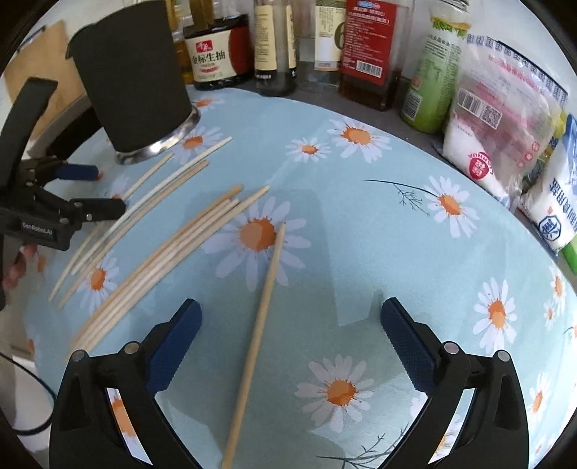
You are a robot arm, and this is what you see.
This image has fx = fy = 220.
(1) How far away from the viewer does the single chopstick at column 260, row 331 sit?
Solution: 11.0 cm.
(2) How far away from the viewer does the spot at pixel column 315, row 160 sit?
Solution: 17.2 cm.
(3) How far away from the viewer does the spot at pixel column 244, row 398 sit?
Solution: 9.1 cm.
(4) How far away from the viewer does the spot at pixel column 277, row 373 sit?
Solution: 9.8 cm.
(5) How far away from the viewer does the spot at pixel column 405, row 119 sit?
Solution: 20.9 cm.
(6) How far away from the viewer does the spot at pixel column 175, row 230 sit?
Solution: 14.2 cm.
